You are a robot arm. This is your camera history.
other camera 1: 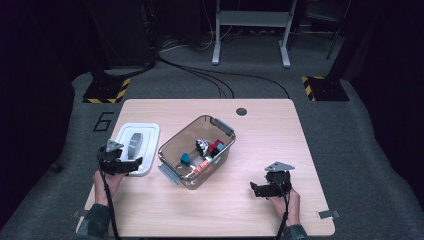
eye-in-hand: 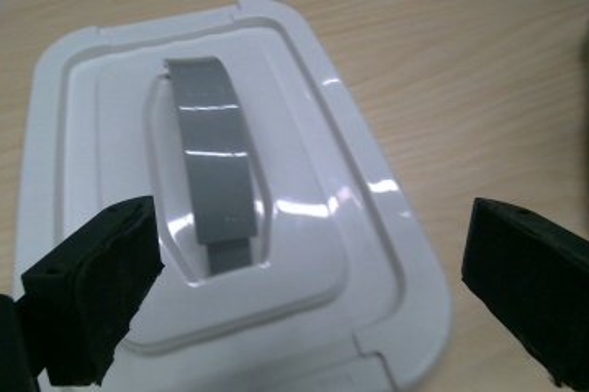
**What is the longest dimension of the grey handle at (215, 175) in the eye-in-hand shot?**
0.094 meters

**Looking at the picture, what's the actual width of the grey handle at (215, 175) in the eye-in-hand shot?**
0.025 meters

